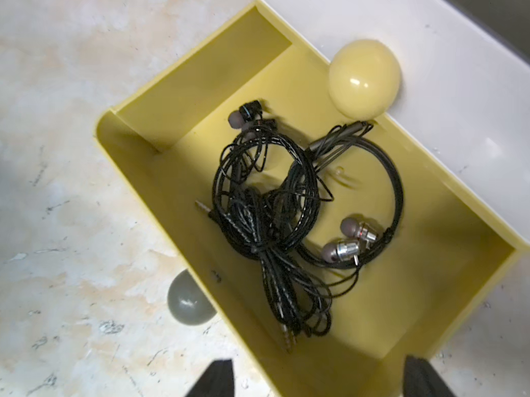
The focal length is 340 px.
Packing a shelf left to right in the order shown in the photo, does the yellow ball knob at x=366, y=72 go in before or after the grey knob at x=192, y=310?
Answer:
after
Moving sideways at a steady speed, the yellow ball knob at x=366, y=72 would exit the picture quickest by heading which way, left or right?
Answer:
right
